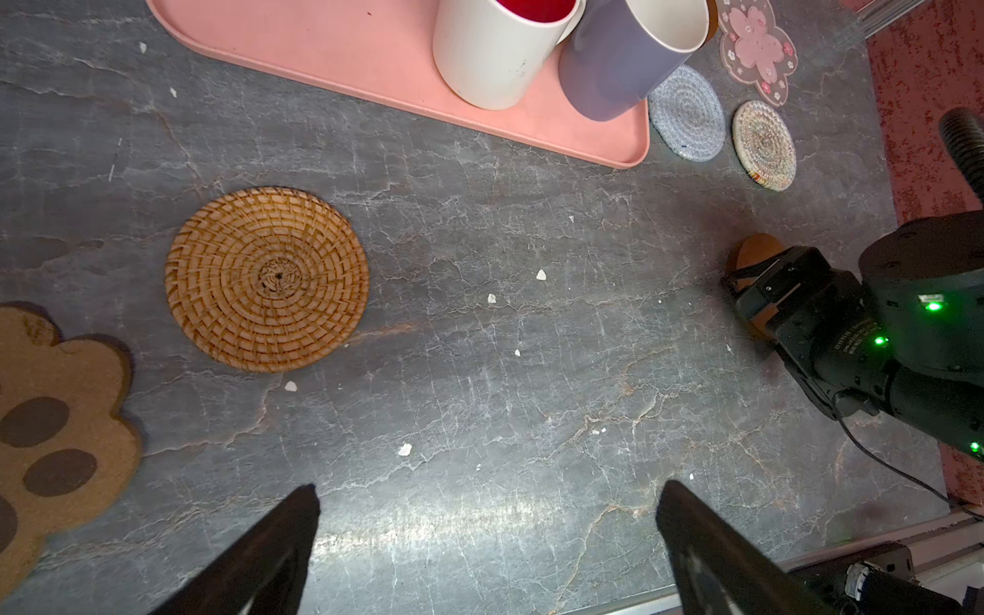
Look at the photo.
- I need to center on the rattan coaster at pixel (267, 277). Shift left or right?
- It's left for the rattan coaster at pixel (267, 277).
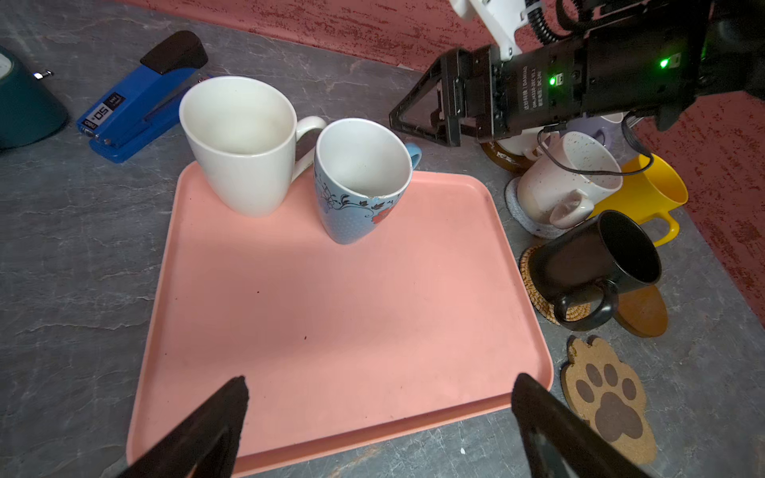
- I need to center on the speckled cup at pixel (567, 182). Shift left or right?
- It's right for the speckled cup at pixel (567, 182).
